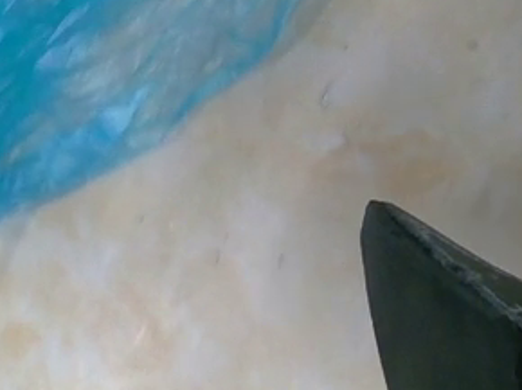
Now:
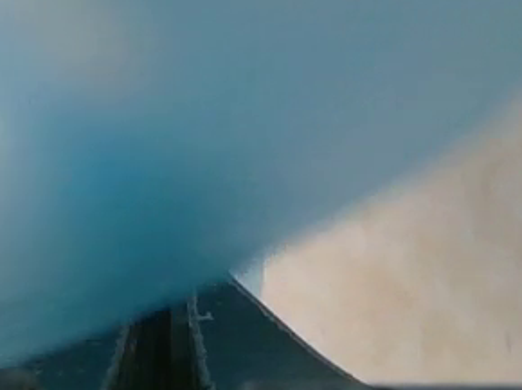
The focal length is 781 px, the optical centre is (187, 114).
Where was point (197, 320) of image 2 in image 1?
on the gripper
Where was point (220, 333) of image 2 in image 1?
on the gripper
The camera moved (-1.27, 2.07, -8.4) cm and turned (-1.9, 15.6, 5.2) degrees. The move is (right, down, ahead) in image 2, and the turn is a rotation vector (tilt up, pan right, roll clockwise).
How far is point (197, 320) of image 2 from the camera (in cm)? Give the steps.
Match in image 1: it moves with the camera, so can't triangulate
Depth ≈ 9.0 cm
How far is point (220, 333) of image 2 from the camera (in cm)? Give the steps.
Match in image 1: it moves with the camera, so can't triangulate
Depth ≈ 8.7 cm
